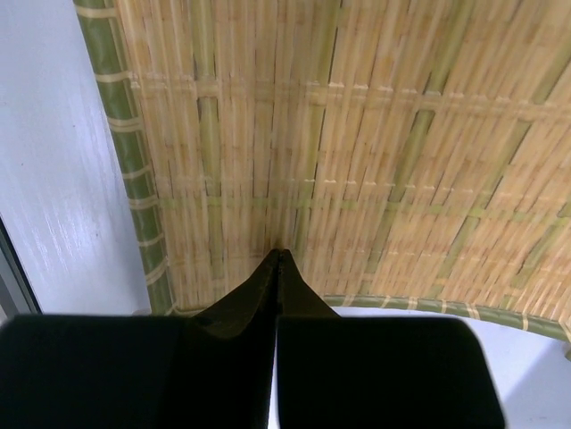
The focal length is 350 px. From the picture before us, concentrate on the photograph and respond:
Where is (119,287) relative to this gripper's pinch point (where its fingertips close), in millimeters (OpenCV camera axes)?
(-72, 15, 7)

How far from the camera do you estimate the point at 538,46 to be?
106mm

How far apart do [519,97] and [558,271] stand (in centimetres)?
8.6

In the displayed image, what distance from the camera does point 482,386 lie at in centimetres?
3.0

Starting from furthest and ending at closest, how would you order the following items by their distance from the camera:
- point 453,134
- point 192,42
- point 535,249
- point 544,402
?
1. point 544,402
2. point 535,249
3. point 453,134
4. point 192,42

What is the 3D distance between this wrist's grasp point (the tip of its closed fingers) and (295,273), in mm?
38

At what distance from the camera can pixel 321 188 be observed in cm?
13.2

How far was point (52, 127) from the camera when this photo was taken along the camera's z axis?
11.7 centimetres

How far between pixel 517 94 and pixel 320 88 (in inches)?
2.56

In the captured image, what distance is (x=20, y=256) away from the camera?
0.468 ft

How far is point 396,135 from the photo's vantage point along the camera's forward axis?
0.121m

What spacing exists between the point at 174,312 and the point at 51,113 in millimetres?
88

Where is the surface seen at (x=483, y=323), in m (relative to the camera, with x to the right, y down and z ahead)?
(0.109, 0.064, 0.199)

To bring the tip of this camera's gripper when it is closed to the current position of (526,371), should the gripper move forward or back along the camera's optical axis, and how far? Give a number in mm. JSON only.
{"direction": "forward", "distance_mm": 84}

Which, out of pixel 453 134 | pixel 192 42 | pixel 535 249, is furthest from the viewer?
pixel 535 249

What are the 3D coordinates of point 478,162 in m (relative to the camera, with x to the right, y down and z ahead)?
(0.068, -0.018, 0.127)

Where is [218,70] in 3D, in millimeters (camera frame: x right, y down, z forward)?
(-23, -43, 105)

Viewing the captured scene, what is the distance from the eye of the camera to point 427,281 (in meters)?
0.160

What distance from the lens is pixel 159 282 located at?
0.140 m

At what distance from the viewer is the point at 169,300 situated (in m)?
0.146

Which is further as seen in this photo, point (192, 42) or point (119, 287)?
point (119, 287)

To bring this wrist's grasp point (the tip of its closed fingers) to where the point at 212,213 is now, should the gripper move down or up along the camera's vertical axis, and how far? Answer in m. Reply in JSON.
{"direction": "up", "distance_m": 0.019}

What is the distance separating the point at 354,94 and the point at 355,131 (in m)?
0.013

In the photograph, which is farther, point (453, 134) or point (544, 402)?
point (544, 402)

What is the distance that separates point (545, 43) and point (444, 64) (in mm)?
31

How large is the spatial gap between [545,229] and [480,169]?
44mm

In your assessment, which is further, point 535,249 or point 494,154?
point 535,249
